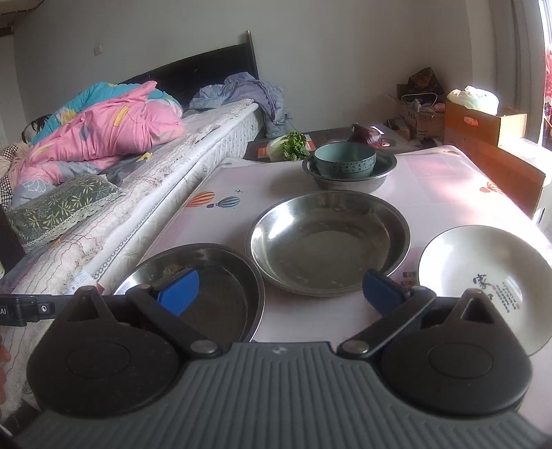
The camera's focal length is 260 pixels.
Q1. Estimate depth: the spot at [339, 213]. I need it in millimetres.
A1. 363 mm.

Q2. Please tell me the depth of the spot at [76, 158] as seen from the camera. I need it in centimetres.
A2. 66.9 cm.

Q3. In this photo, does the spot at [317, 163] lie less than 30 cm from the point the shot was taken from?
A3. No.

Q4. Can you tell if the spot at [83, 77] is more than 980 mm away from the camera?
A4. Yes.

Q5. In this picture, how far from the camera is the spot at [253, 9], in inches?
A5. 57.5 in.

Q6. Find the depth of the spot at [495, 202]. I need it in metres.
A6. 0.332 m.

